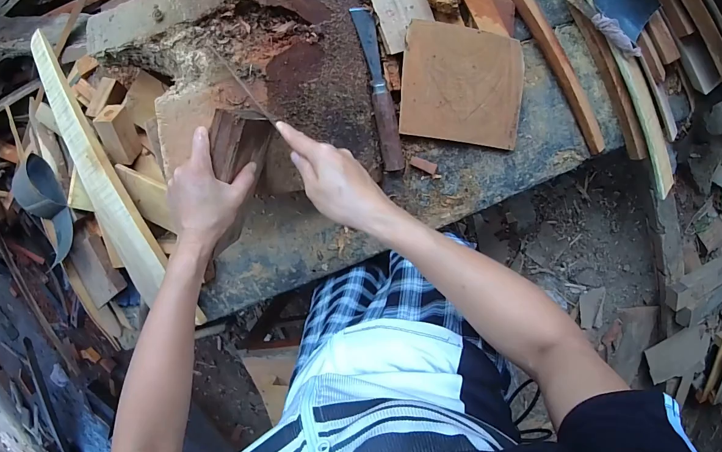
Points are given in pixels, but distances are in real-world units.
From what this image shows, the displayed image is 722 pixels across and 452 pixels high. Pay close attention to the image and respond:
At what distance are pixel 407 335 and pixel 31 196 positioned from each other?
78.6cm

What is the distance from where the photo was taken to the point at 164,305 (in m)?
0.310

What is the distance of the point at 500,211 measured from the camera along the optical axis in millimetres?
1180

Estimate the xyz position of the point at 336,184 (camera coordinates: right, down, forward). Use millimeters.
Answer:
(-22, -39, 348)

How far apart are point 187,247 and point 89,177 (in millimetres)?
420

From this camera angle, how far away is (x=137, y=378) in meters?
0.267

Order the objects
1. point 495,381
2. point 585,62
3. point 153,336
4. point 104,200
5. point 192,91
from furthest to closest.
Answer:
point 104,200
point 585,62
point 192,91
point 495,381
point 153,336

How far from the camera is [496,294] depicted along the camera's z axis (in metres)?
0.304

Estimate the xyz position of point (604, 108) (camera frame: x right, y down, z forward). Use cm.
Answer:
(43.2, -20.8, 53.4)

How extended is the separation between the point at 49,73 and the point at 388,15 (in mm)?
623

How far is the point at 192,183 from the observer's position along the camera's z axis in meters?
0.356

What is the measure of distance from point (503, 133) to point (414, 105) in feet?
0.485

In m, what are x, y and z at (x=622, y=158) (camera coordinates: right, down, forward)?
(0.928, -0.245, 1.068)

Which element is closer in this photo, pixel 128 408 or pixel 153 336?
pixel 128 408

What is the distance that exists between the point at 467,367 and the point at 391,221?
171 millimetres

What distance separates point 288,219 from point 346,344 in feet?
1.078

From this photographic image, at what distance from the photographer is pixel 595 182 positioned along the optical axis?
1.142 m

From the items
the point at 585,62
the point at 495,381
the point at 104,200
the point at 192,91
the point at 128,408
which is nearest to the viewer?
the point at 128,408

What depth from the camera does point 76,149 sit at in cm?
54.7

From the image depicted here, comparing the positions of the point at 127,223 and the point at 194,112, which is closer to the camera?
the point at 194,112

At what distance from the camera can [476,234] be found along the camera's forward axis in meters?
1.210

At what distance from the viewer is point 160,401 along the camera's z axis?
26.7cm

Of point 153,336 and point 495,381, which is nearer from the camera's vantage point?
point 153,336
